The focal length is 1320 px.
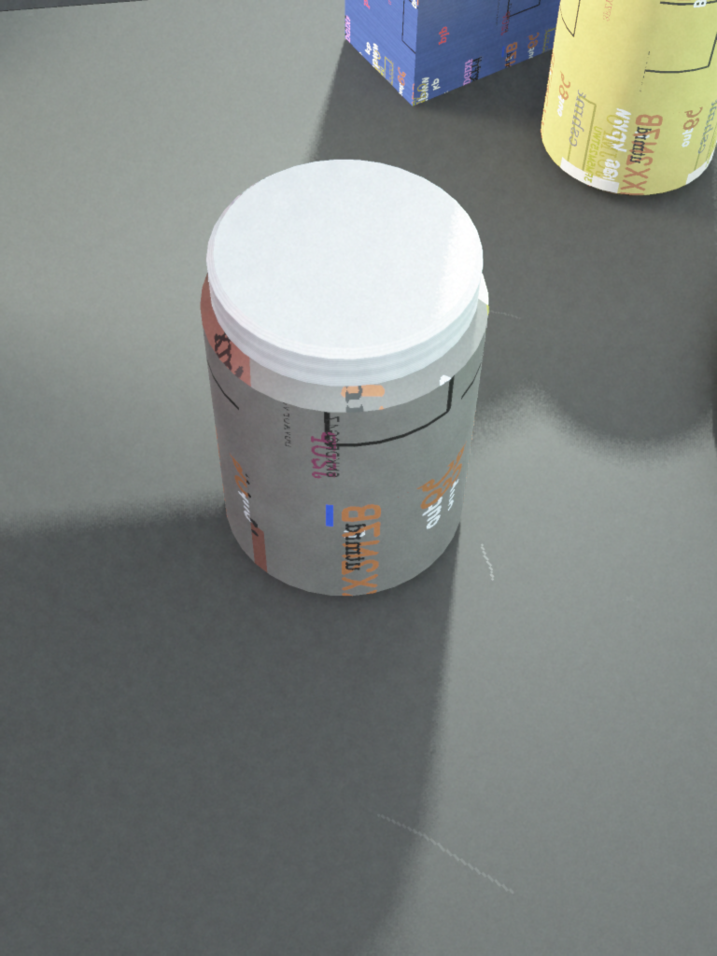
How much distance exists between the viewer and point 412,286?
1.148 feet

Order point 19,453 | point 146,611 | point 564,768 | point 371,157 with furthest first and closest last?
point 371,157 → point 19,453 → point 146,611 → point 564,768

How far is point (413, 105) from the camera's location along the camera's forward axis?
577mm

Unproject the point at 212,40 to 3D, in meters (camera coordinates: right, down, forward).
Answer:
(-0.067, -0.200, 0.604)

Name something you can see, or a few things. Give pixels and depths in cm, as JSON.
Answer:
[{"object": "jar", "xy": [344, 371], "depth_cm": 34.2}]

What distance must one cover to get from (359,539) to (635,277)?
18.8 centimetres

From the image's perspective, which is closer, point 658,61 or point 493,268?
point 658,61

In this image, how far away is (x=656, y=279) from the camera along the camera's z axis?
520 millimetres

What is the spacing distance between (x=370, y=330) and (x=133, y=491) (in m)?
0.15

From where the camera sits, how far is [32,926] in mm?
373

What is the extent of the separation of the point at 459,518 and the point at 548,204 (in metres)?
0.17

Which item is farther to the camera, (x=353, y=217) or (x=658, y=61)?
(x=658, y=61)

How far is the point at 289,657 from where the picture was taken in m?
0.42

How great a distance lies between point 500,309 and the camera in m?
0.51

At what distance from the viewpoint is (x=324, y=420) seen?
354 mm

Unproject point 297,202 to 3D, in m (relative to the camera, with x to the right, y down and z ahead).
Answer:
(-0.017, -0.077, 0.368)

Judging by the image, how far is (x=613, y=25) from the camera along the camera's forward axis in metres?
0.48

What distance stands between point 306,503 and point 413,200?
9.2 cm
